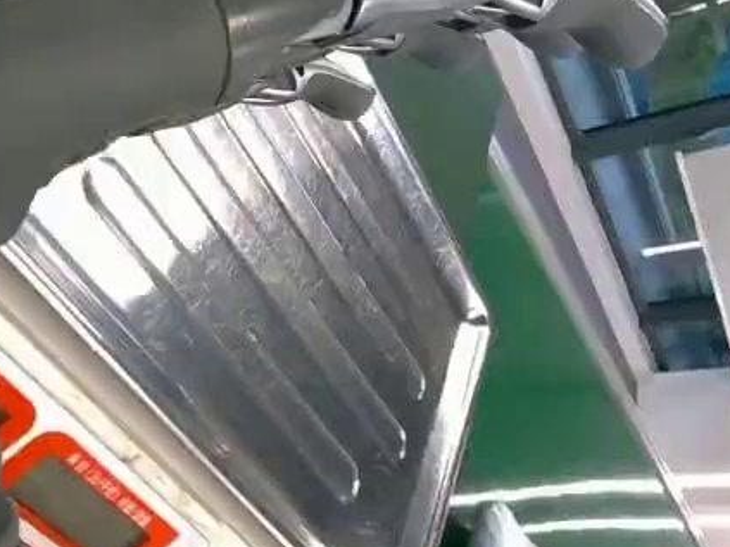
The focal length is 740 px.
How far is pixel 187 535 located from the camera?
26.0cm

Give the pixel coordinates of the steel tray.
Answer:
(287, 330)

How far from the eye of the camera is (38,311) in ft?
0.712

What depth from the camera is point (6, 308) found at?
211 mm

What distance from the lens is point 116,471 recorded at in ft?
0.780

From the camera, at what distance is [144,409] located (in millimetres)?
240

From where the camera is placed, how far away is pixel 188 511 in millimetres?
260
